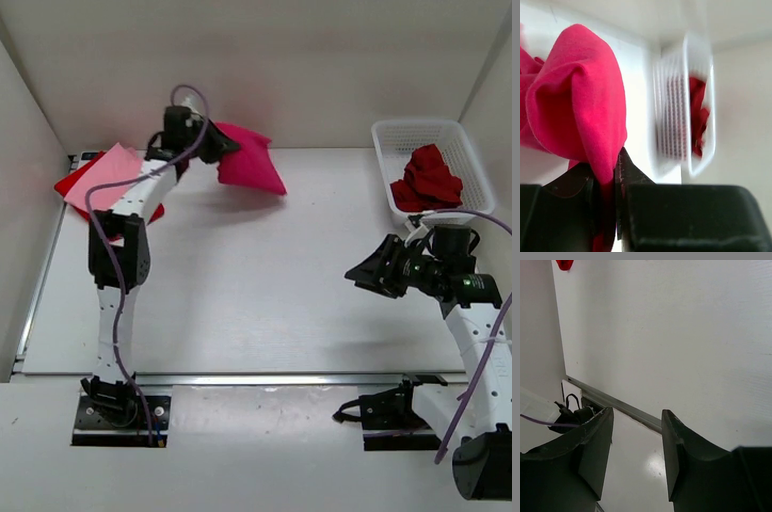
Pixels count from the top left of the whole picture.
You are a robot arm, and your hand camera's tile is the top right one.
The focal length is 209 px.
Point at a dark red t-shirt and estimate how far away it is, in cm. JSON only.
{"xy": [696, 114], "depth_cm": 60.5}
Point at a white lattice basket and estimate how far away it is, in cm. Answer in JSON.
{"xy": [674, 119], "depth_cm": 53.8}
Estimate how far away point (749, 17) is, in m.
0.439
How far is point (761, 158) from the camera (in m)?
0.633
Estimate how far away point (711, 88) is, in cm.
68.1
